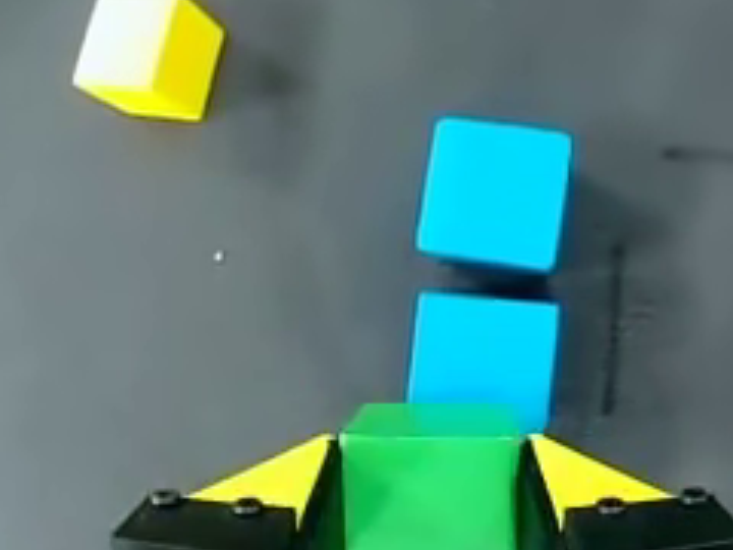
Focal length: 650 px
How wide should I open the fingers to get around the blue cube at (499, 178)?
A: 45 mm
B: 30 mm
B
Estimate depth: the yellow cube at (151, 47).
A: 88 mm
B: 157 mm
C: 282 mm
B
camera to the blue cube at (499, 178) distance pls
A: 139 mm
B: 77 mm
A
